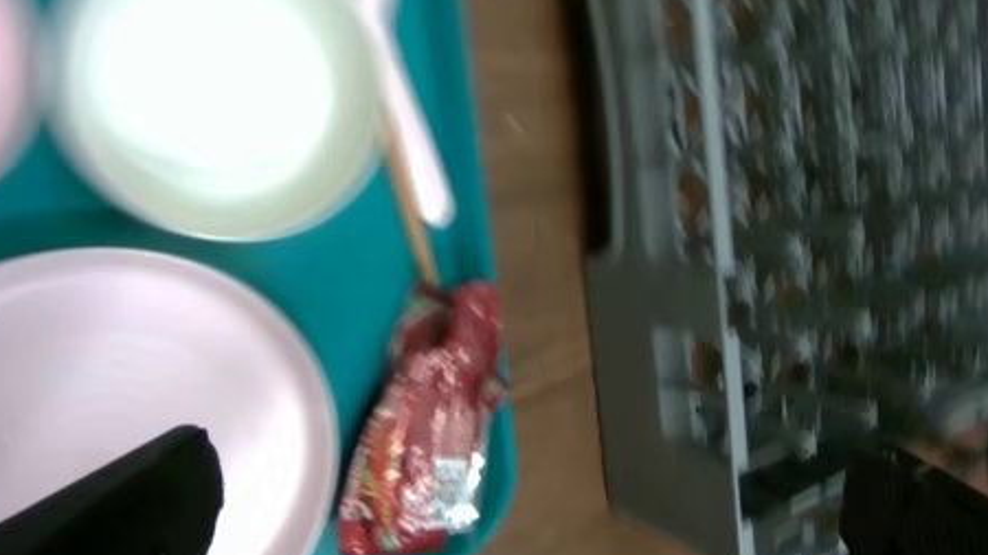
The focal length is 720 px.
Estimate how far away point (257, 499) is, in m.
0.32
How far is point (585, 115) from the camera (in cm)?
41.5
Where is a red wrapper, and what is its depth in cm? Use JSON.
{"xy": [422, 452], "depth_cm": 34.2}
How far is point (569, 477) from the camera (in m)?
0.41
